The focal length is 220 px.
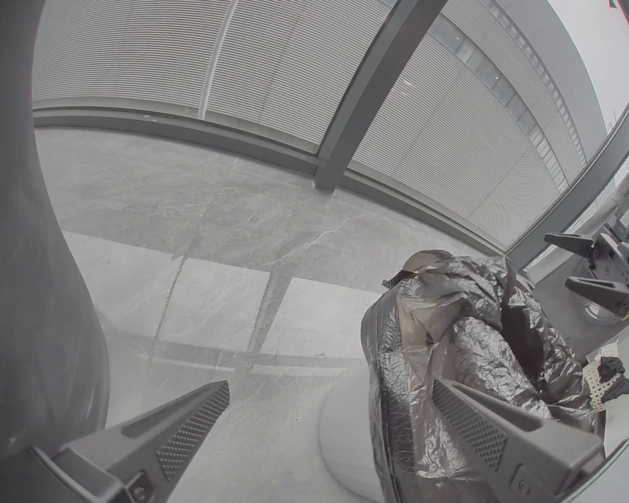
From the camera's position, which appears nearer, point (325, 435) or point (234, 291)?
point (325, 435)

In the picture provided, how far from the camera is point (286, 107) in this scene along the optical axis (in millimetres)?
625

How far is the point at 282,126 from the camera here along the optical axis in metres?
0.663

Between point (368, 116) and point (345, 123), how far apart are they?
0.068 meters

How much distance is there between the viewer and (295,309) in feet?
1.124

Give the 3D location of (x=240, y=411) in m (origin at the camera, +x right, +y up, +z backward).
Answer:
(-0.088, -0.179, -0.202)

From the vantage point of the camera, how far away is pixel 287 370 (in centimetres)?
26.2

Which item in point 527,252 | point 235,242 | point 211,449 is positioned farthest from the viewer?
point 527,252

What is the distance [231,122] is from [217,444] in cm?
79.2

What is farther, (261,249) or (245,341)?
(261,249)

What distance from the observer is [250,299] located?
1.057 feet

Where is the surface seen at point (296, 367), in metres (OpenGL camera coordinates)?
(-0.026, -0.157, -0.270)

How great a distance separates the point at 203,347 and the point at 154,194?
341mm

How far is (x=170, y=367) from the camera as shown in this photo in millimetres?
207

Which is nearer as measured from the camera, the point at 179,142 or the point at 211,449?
the point at 211,449

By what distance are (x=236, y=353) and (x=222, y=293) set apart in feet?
0.315

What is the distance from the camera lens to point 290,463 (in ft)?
0.573

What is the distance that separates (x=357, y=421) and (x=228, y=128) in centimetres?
81.1

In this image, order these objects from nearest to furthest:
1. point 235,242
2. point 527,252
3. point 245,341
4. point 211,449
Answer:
point 211,449 < point 245,341 < point 235,242 < point 527,252

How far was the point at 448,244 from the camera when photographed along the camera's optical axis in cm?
83.0

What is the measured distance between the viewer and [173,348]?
0.224m

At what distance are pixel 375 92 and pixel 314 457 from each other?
75.3 centimetres

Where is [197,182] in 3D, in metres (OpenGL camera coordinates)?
(-0.272, 0.163, -0.470)
